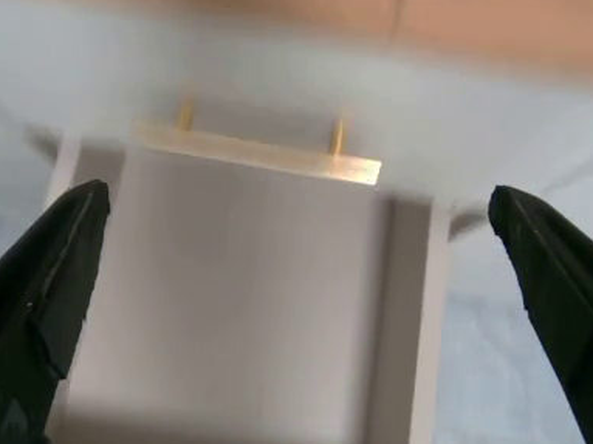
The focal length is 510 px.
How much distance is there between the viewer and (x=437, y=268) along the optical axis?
0.457 metres

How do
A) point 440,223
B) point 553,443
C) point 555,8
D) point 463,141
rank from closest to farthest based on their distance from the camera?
point 555,8
point 463,141
point 440,223
point 553,443

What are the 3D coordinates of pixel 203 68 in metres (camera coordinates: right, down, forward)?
(-0.047, -0.077, 0.248)

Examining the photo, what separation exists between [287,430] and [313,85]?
41.3 cm

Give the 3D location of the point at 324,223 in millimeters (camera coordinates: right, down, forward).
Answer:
(31, 2, 589)

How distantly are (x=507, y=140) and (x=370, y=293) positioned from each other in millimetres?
312

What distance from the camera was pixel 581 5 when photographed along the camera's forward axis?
8.43 inches

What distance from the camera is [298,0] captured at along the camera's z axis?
0.203 metres

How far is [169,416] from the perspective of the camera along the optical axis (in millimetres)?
537

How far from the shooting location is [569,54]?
20.9 cm

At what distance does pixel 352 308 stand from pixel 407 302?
9.7 centimetres

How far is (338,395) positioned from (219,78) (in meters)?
0.405

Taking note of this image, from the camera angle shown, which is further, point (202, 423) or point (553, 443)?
point (553, 443)

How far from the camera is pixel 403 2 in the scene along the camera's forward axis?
0.208 metres

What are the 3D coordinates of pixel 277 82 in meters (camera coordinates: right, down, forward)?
(-0.010, -0.071, 0.254)

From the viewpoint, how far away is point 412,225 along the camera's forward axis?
19.72 inches

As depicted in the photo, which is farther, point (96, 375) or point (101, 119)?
point (96, 375)

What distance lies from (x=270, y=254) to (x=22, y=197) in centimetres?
29.8

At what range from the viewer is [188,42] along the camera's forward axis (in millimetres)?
226

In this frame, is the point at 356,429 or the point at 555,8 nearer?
the point at 555,8

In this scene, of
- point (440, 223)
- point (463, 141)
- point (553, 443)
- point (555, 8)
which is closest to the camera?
point (555, 8)

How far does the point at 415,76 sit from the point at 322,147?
9.9 cm

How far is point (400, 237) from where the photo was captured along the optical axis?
531 mm
